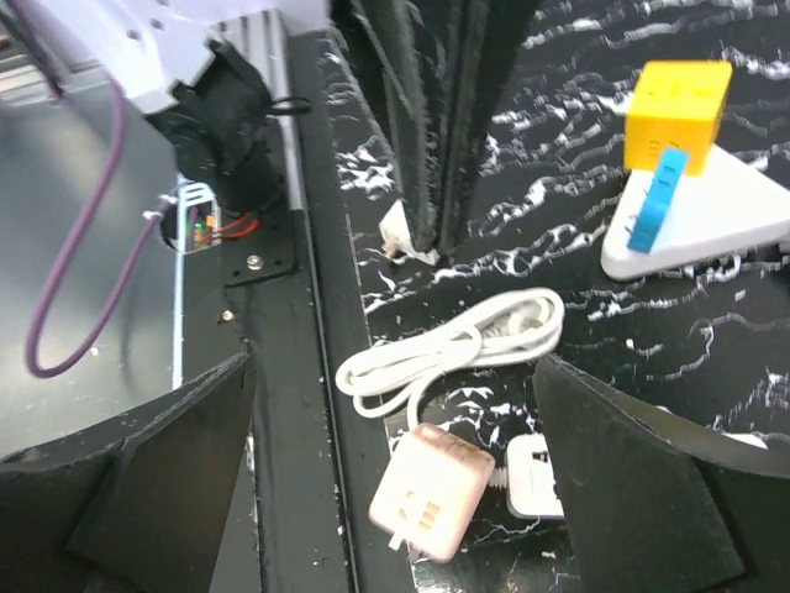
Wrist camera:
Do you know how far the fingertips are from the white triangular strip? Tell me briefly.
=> Measured at the fingertips, my distance to the white triangular strip is 31.4 cm.
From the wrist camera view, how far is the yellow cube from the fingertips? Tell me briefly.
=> The yellow cube lies roughly 31.7 cm from the fingertips.
